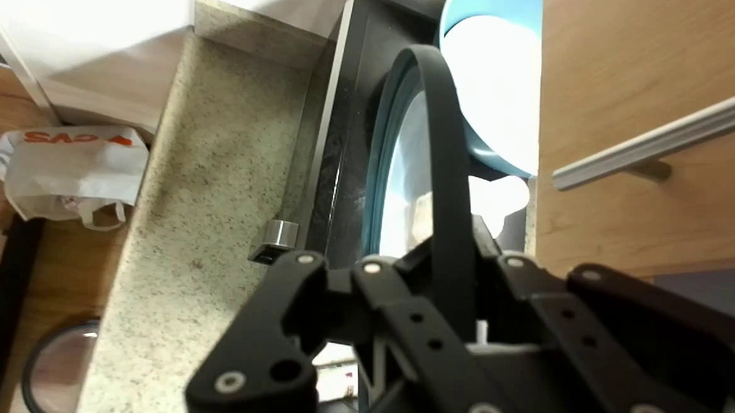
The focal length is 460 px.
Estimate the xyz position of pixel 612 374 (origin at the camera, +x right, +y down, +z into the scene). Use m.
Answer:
(0.042, 0.029, 0.080)

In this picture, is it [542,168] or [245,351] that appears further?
[542,168]

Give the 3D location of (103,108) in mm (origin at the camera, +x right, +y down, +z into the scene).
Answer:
(-728, -272, 1291)

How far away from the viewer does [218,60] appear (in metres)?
0.860

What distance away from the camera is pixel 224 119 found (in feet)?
2.753

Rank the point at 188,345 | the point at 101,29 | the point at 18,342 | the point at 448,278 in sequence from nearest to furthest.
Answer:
the point at 448,278, the point at 188,345, the point at 101,29, the point at 18,342

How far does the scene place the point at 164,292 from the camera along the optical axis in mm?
742

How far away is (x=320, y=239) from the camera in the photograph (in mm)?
558

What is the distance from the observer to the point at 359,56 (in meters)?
0.635

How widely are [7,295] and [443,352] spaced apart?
1.604 metres

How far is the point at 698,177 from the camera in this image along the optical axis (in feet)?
0.637

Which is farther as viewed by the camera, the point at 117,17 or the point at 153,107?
the point at 153,107

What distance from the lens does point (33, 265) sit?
54.90 inches

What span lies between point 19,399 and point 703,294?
168.1 centimetres

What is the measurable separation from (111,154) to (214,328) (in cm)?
77.8

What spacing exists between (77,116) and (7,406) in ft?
2.762

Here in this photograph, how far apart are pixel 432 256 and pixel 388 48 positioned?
57.6 cm

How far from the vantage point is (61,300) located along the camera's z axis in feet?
4.649

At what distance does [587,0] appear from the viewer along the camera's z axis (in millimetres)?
287

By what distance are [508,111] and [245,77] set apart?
0.496m

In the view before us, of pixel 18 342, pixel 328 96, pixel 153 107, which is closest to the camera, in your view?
pixel 328 96

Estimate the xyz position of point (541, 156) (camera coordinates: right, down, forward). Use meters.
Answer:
(0.112, -0.032, 0.296)

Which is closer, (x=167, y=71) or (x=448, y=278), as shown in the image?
(x=448, y=278)
